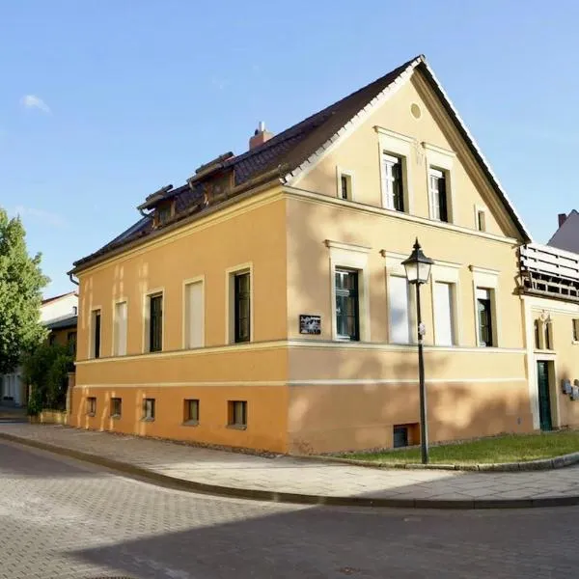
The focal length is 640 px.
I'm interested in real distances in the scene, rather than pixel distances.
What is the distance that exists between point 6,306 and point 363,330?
23980mm

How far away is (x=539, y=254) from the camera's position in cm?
2336

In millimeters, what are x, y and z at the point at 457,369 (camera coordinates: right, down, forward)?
(4864, 2300, 18625)

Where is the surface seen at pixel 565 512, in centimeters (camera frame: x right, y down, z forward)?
(383, 311, 897)

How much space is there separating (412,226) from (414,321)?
270 cm

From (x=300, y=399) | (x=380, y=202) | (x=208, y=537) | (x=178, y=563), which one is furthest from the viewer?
(x=380, y=202)

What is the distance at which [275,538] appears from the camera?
7.43m

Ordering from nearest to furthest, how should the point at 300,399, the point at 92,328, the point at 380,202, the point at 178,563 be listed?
the point at 178,563
the point at 300,399
the point at 380,202
the point at 92,328

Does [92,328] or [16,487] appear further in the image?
[92,328]

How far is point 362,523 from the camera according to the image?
8.42 meters

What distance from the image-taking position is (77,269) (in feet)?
84.7

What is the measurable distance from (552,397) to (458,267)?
7.33m

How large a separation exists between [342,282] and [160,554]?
10.6 meters

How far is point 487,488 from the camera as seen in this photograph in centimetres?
1024

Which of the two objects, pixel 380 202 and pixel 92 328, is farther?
pixel 92 328

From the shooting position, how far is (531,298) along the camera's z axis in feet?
72.3

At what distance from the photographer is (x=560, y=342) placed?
2392 cm

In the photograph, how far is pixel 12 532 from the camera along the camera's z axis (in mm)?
7621

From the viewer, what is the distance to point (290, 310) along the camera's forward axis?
48.9ft

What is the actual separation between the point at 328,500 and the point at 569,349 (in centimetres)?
1771

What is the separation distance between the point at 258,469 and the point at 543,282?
14.3m

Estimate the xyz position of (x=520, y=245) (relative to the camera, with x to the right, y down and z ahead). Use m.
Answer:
(7.81, -1.48, 21.80)
